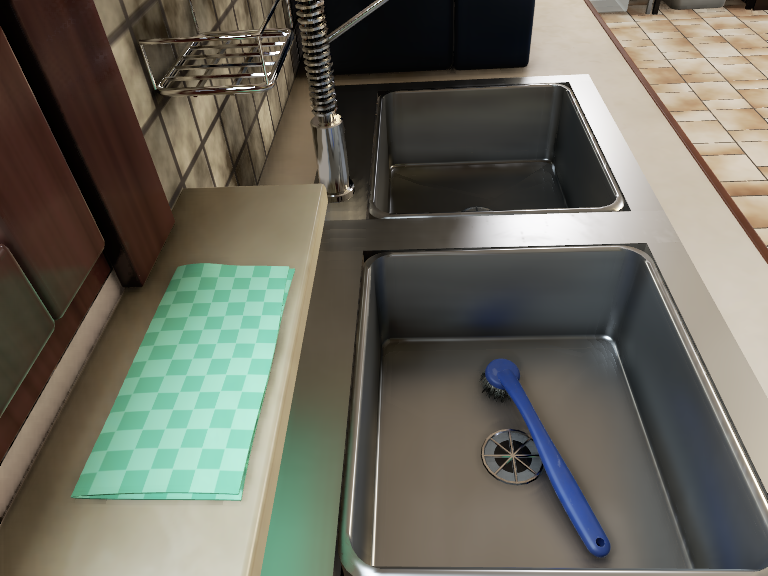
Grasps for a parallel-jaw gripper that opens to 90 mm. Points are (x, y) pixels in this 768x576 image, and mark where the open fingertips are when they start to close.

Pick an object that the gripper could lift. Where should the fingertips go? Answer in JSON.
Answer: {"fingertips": [[526, 459], [558, 447]]}

